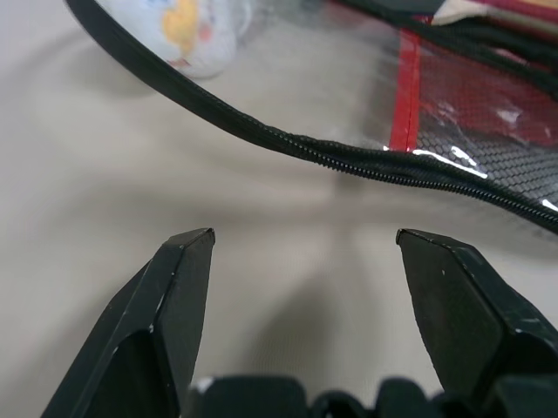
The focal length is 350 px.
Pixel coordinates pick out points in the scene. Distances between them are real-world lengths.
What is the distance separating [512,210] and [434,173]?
40 mm

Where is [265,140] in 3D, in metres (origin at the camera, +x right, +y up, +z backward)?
(-0.004, 0.022, -0.103)

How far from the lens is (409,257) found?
9.6 centimetres

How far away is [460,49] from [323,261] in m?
0.153

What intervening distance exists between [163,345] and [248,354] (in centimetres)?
4.5

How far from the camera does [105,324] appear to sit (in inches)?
2.39

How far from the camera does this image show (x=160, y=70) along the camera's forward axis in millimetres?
103

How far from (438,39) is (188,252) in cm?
19.3

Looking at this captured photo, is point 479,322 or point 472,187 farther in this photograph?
point 472,187

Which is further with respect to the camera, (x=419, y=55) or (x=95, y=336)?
(x=419, y=55)

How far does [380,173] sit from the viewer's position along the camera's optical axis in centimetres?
10.9

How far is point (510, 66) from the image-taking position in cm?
18.4

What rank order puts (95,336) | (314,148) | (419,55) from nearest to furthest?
(95,336) < (314,148) < (419,55)

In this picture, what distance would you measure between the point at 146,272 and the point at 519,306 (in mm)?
72

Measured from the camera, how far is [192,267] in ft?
0.258

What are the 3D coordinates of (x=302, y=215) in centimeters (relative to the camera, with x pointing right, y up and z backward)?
(0.9, -0.1, -13.2)

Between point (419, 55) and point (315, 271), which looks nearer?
point (315, 271)

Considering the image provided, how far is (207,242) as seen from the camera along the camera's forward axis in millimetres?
93

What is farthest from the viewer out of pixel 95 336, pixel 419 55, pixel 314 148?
pixel 419 55

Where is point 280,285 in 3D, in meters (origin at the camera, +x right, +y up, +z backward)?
(0.001, -0.024, -0.115)

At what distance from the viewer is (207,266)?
90 mm

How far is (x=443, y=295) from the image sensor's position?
76 mm

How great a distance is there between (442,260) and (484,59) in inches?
6.42
